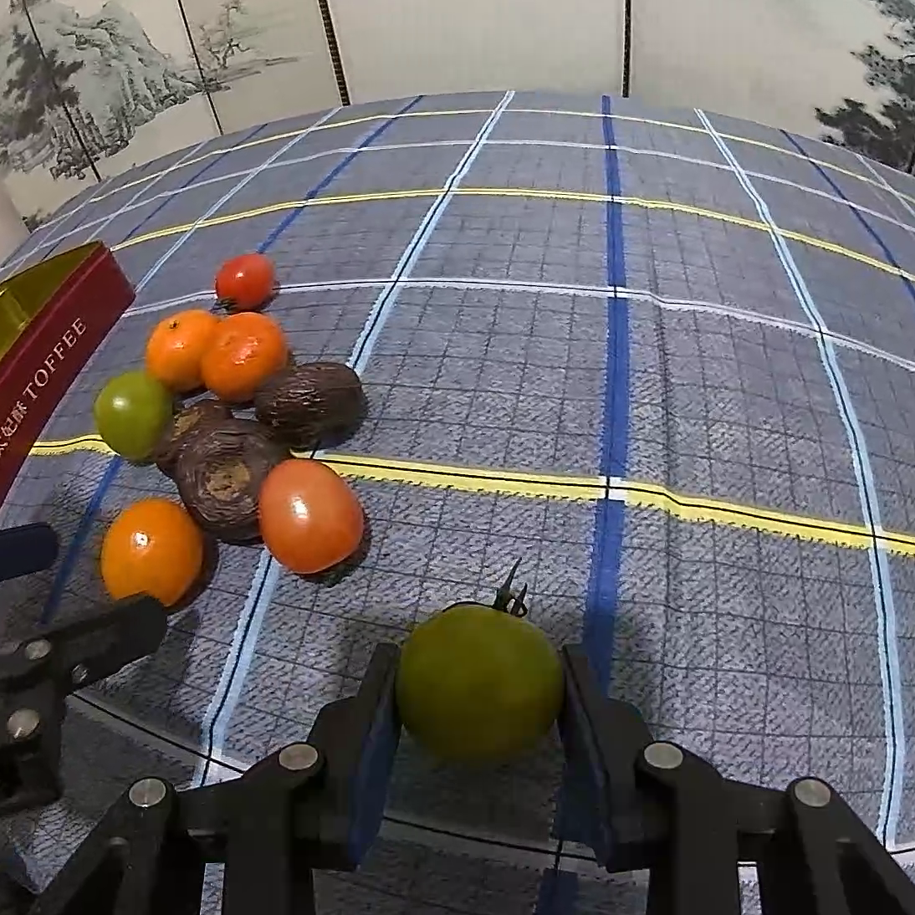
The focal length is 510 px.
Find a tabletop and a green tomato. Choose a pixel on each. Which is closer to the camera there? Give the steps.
Tabletop: pixel (690, 361), depth ≈ 18.7 cm
Green tomato: pixel (478, 684), depth ≈ 9.6 cm
Comparison: 9.6 < 18.7
Closer: green tomato
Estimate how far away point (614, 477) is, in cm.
16.2
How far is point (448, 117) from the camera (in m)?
0.371
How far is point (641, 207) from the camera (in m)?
0.254
